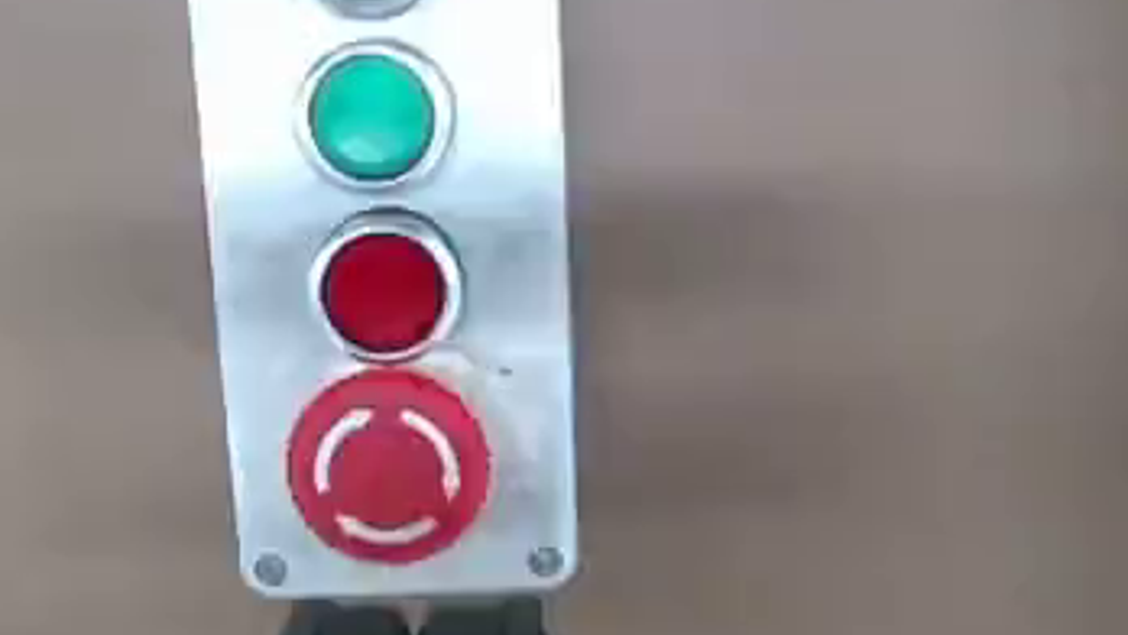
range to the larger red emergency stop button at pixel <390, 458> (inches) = 9
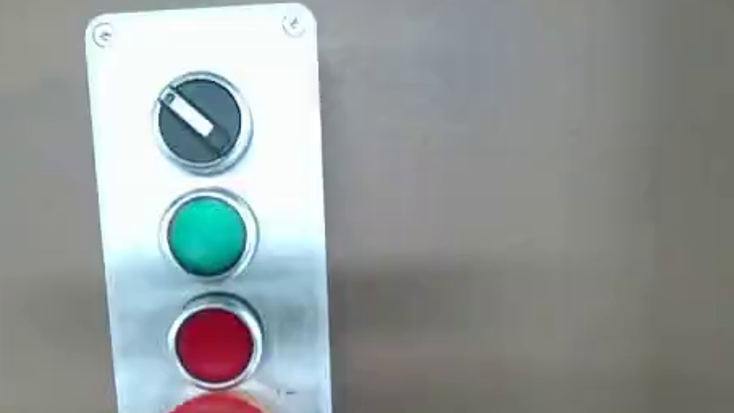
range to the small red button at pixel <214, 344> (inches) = 8
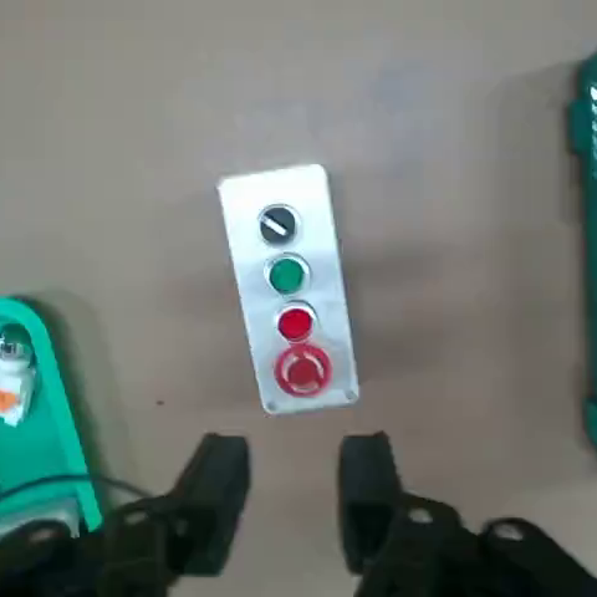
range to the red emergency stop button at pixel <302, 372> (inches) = 13
